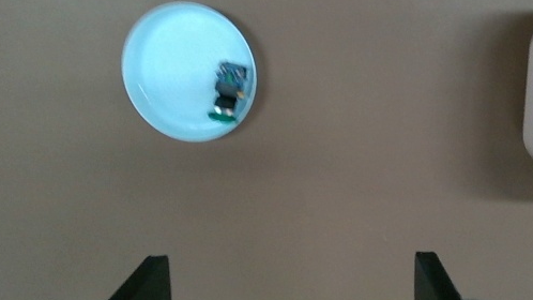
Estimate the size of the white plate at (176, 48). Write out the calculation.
Actual span ≈ 18.7 cm
Edge pixels: (188, 2), (188, 140)
Apparent span = 140 - 2 = 138 px
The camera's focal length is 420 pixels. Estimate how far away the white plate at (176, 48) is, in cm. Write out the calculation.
Distance from the camera = focal length × actual span / apparent span = 420 × 18.7 / 138 = 56.9 cm
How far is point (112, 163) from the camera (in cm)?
61.0
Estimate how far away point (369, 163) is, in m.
0.573
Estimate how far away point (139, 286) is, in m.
0.126
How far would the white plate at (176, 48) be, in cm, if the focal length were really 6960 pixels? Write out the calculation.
Distance from the camera = focal length × actual span / apparent span = 6960 × 18.7 / 138 = 943.1 cm
